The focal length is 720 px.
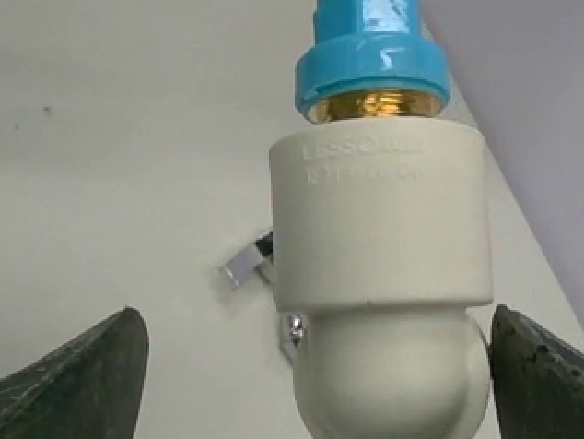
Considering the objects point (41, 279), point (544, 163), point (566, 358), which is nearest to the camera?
point (566, 358)

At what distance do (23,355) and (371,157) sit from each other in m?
0.267

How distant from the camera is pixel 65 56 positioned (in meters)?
0.446

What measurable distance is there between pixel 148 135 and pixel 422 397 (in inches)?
14.54

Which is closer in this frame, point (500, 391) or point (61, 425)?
point (61, 425)

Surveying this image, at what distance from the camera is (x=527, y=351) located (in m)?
0.121

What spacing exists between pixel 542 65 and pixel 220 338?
48.7cm

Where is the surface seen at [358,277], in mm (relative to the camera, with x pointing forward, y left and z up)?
(109, -10, -9)

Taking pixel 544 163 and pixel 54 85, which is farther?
pixel 544 163

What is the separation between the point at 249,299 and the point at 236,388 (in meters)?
0.059

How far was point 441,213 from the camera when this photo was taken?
0.364 feet

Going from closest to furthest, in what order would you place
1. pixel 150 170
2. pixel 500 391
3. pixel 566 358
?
1. pixel 566 358
2. pixel 500 391
3. pixel 150 170

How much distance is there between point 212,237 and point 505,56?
1.488 feet

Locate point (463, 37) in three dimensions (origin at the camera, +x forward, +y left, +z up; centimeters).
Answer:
(79.3, -19.1, 20.1)

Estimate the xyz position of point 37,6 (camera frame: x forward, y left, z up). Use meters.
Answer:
(0.454, 0.156, 0.131)

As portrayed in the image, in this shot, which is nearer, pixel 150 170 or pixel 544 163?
pixel 150 170

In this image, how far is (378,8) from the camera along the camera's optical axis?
122 millimetres

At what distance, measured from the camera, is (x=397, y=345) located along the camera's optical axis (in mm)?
110

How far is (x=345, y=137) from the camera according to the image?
0.112 m

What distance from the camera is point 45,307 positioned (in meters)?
0.350

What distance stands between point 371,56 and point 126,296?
0.948ft

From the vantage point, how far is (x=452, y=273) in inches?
4.36

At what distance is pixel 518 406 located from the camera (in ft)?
0.411
